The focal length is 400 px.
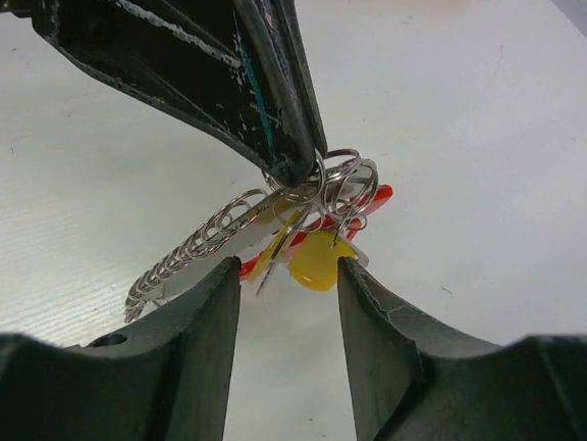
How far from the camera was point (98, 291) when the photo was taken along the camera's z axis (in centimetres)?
24.0

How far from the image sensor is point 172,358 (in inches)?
2.53

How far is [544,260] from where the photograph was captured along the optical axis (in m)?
0.328

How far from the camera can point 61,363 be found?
0.039 m

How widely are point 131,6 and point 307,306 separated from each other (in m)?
0.204

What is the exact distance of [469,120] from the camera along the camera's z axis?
0.382 meters

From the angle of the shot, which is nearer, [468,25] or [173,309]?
[173,309]

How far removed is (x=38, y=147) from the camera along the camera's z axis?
271mm

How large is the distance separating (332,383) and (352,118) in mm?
217

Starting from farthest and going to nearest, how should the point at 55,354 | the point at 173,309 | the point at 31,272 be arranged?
the point at 31,272
the point at 173,309
the point at 55,354

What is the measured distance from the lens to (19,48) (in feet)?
0.991

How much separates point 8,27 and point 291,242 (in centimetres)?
31.6

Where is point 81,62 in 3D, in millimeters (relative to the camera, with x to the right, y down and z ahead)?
(-60, -44, 111)

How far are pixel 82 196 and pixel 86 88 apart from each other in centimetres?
9.4

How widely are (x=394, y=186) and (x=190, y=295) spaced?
0.254m

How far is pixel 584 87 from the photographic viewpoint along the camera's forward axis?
0.452 meters

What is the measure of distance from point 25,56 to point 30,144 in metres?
0.082

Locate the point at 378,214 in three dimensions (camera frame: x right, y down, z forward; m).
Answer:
(0.066, -0.004, 0.310)

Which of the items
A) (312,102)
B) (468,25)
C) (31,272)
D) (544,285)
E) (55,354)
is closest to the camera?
(55,354)

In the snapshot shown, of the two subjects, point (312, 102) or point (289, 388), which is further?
point (289, 388)

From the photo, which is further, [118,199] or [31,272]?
[118,199]

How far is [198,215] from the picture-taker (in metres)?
0.276

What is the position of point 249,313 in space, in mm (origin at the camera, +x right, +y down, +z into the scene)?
(-28, 60, 255)
